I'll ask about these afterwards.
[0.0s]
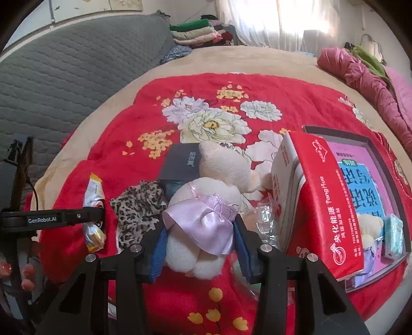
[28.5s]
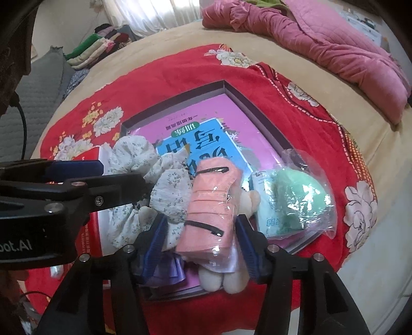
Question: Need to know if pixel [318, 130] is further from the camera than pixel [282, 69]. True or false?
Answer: False.

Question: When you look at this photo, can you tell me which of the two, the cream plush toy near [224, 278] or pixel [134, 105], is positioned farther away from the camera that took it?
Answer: pixel [134, 105]

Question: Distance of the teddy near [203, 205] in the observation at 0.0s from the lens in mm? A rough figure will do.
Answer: 99

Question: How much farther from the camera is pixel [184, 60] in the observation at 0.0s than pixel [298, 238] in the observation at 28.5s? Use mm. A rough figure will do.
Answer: 754

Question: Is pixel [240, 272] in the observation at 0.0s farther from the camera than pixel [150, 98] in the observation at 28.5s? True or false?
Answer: False.

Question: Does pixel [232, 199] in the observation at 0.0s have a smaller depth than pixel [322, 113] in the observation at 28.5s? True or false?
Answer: True.

